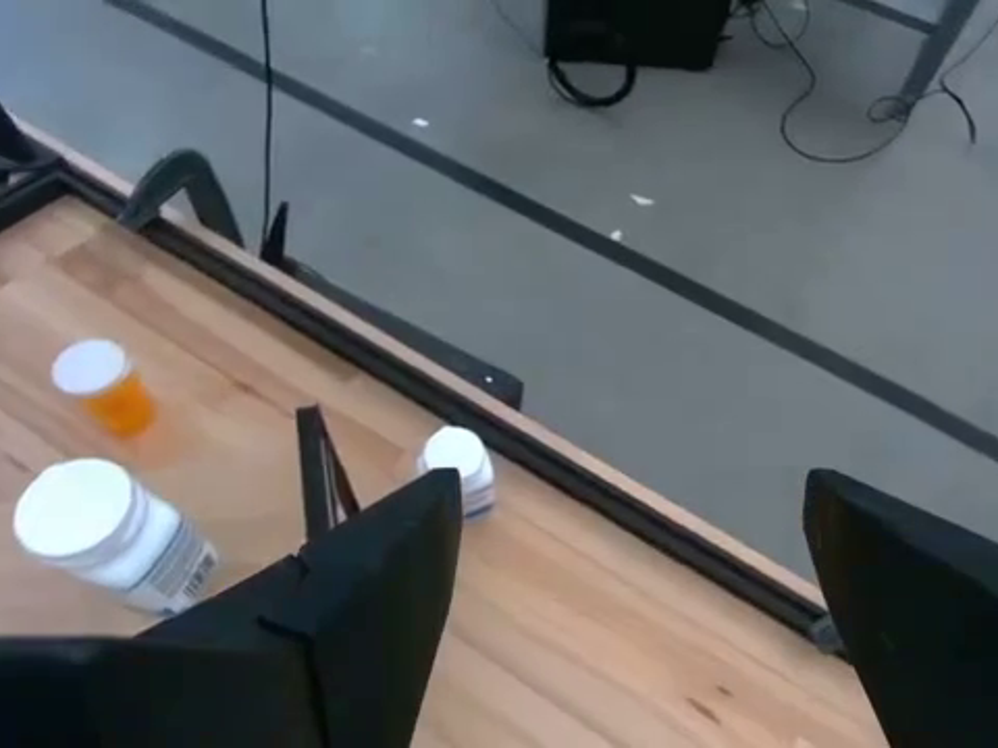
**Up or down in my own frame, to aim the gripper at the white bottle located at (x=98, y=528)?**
Down.

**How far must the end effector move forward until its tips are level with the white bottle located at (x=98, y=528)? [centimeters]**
Approx. 11.5 cm.

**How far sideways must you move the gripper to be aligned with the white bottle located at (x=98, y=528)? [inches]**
Left by 7.4 in.

